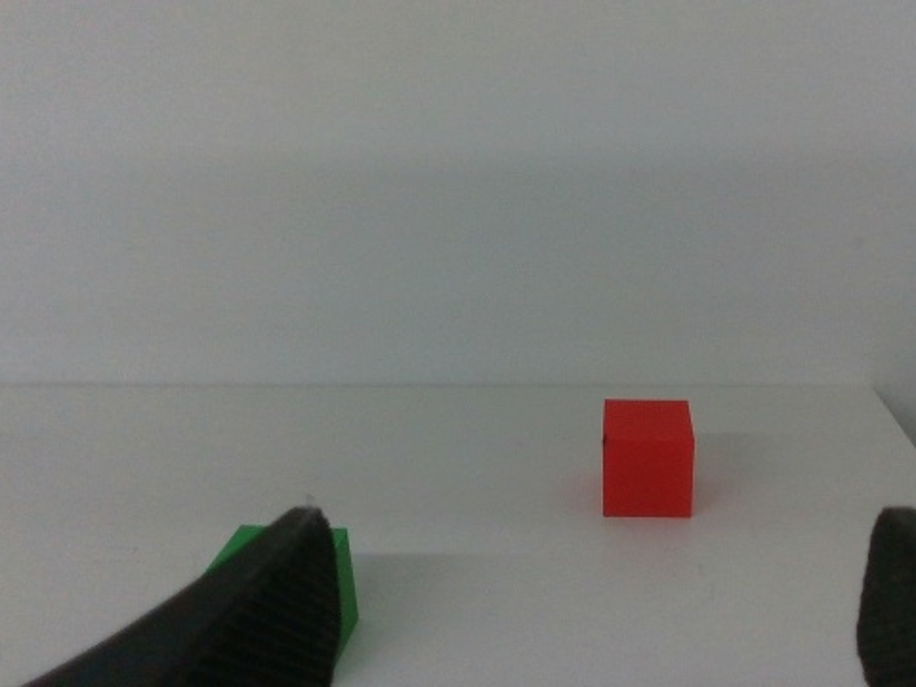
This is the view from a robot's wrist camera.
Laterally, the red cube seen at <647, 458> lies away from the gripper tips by 4.4 centimetres to the right.
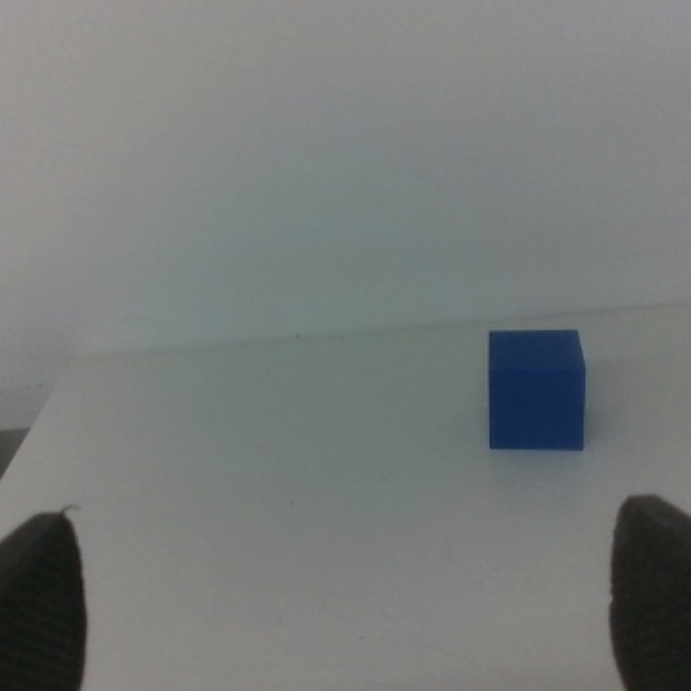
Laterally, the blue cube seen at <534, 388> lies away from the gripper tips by 11.3 centimetres to the right.
